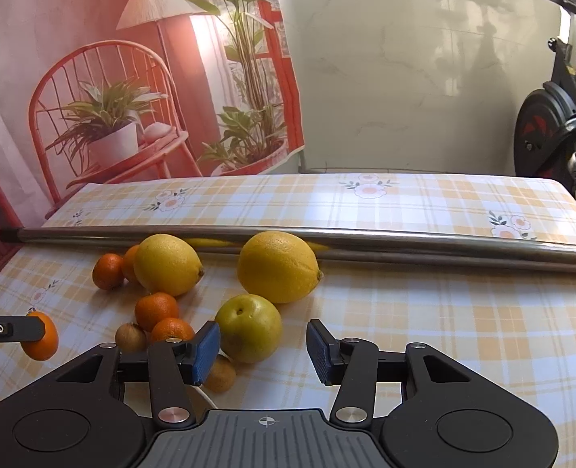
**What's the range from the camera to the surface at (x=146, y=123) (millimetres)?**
~707 millimetres

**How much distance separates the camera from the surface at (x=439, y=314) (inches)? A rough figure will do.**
~8 inches

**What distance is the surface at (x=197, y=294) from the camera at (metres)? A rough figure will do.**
~0.26 metres

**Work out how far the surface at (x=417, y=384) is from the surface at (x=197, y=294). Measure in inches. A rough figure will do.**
~9 inches

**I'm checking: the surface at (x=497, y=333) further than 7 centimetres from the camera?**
Yes

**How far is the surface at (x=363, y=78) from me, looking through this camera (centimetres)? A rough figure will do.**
~110 centimetres

